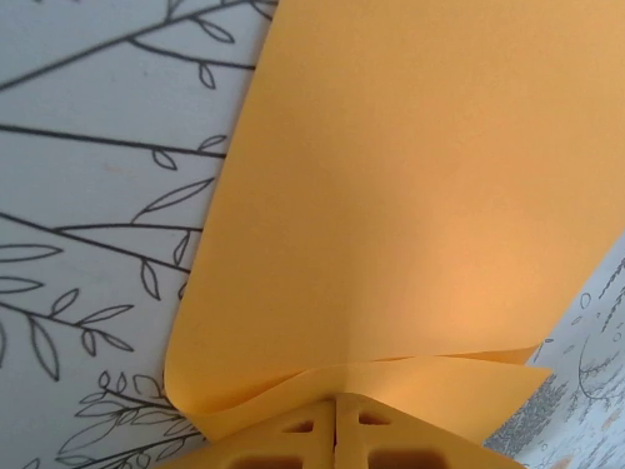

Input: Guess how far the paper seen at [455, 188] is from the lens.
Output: 8.1 cm
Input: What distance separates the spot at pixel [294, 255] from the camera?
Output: 6.8 cm
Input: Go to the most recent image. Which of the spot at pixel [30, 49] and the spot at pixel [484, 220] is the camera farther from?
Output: the spot at pixel [484, 220]
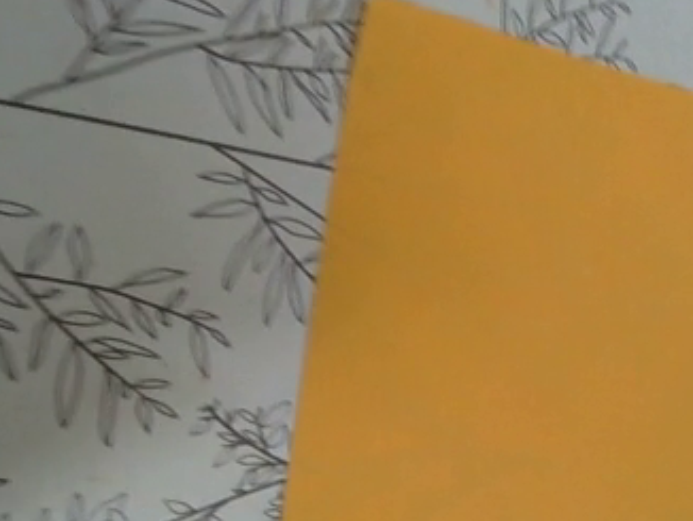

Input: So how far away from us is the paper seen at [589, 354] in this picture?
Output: 16.1 cm
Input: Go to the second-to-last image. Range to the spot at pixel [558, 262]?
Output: 11.8 cm
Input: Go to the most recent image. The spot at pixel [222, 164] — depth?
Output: 11.0 cm
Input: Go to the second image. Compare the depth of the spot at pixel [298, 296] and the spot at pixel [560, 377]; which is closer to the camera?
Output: the spot at pixel [298, 296]
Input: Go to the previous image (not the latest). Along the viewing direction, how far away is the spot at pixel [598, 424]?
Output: 25.2 cm
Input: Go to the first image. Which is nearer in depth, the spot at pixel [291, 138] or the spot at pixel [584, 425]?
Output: the spot at pixel [291, 138]
